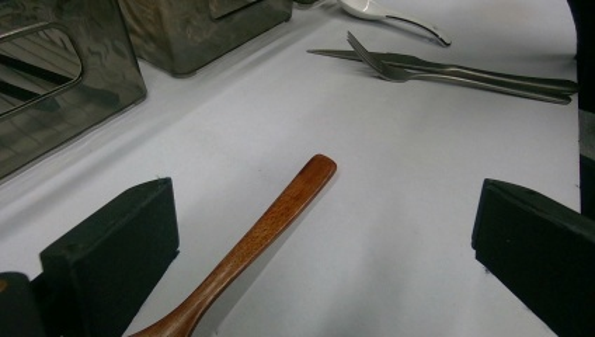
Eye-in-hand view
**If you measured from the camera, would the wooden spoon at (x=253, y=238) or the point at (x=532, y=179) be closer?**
The wooden spoon at (x=253, y=238).

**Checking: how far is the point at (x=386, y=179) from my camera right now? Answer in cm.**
17.8 centimetres.

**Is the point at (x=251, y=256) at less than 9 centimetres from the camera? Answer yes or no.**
No.

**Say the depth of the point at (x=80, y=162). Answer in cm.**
16.8 centimetres.

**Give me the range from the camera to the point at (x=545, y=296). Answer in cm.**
6.8 centimetres.

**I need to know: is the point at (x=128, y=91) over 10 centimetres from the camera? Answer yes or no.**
Yes.

